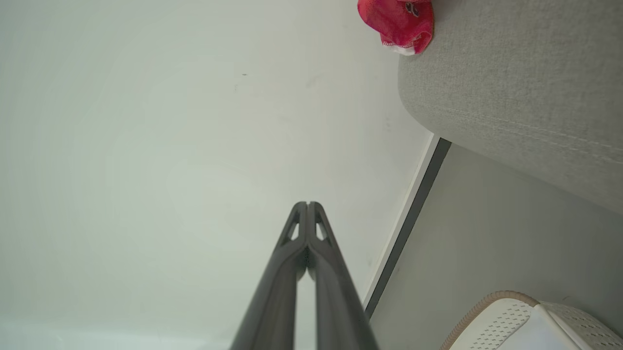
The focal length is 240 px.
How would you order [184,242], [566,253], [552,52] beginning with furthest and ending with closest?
[184,242]
[566,253]
[552,52]

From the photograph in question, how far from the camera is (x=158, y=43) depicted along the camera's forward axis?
20.62 inches

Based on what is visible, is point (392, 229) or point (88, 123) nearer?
point (88, 123)

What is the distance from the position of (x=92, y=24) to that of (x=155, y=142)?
0.925 feet

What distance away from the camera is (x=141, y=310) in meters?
0.874

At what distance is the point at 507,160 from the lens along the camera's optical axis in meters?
0.229

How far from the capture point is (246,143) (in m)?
0.638

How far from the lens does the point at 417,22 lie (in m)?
0.266

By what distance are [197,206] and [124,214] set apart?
0.221 m

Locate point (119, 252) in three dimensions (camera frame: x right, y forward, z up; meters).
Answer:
(-0.619, 0.755, -0.192)

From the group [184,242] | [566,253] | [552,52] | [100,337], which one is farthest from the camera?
[100,337]

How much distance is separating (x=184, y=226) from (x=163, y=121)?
0.319 metres

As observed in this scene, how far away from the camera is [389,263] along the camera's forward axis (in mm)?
859

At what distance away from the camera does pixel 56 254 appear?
735 millimetres

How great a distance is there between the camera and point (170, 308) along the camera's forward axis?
0.882 metres

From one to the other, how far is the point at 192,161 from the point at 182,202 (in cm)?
13.8

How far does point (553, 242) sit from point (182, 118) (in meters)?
0.836

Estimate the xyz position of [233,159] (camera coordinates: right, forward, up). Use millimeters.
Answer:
(-210, 656, 94)

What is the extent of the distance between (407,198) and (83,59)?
3.031ft

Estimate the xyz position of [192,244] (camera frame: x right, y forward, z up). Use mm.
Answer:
(-382, 767, -165)

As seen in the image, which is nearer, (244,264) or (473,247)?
(473,247)

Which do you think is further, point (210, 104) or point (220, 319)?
point (220, 319)

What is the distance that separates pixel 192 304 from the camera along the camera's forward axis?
88.2 cm
